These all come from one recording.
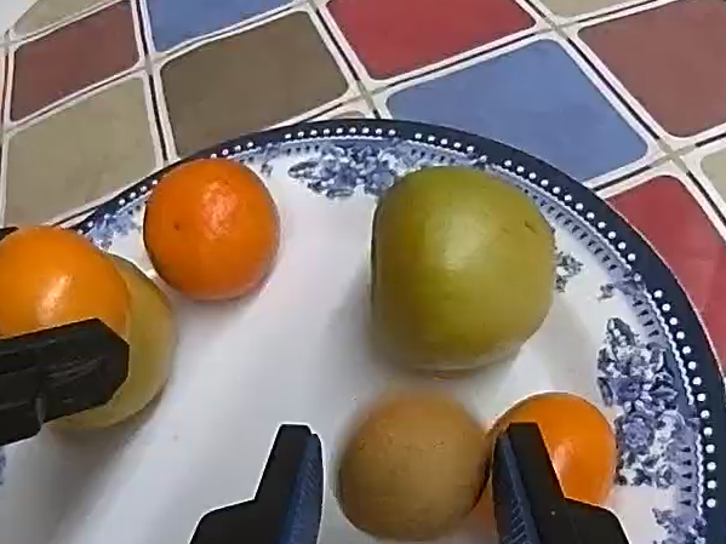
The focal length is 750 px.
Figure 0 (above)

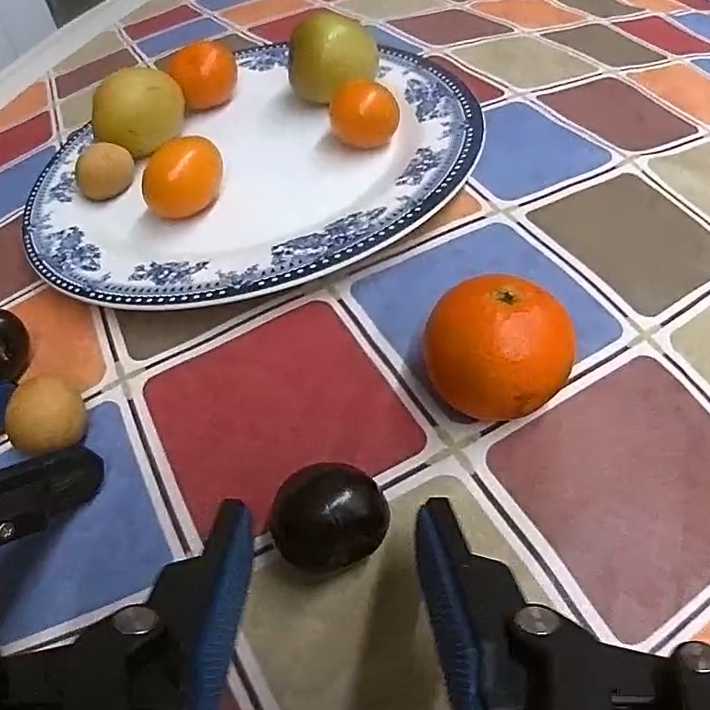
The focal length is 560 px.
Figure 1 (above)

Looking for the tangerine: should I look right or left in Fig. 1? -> right
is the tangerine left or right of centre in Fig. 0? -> left
